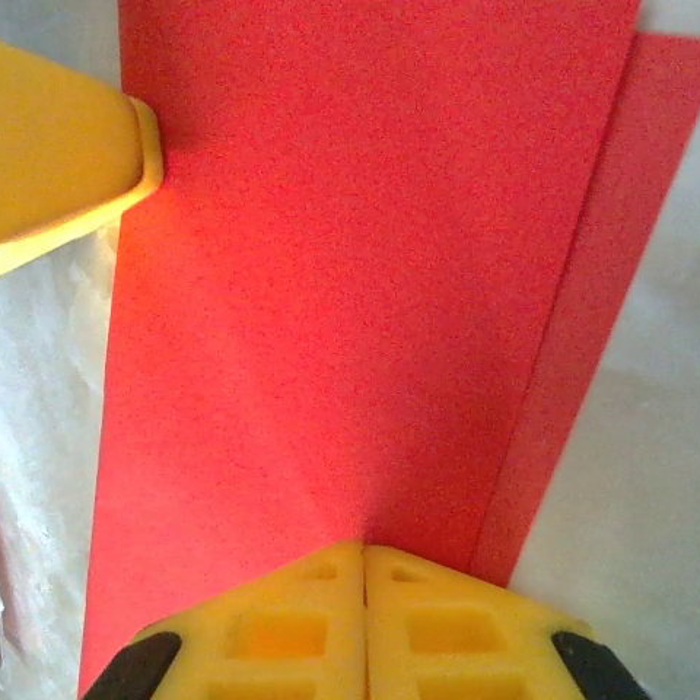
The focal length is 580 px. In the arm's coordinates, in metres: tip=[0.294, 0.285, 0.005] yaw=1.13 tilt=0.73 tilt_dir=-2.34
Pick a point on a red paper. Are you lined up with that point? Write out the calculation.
Red paper: pixel (670, 72)
Going straight down, the gripper lands at: (371, 573)
Offset right in the image ~ 0.037 m
Offset up in the image ~ 0.069 m
Image right, in the arm's axes = (cos(yaw), sin(yaw)) = (cos(1.13), sin(1.13)) = (0.427, 0.904)
Image up, in the arm's axes = (-sin(yaw), cos(yaw)) = (-0.904, 0.427)
Move = offset right * image right + offset up * image up = 0.037 * (0.427, 0.904) + 0.069 * (-0.904, 0.427) = (-0.047, 0.063) m
New position = tip + move = (0.294, 0.285) + (-0.047, 0.063) = (0.247, 0.348) m
Length of the move = sqrt((-0.047)**2 + 0.063**2) = 0.079 m
Lined up (within 0.02 m)? 0.079 >= 0.02, so no
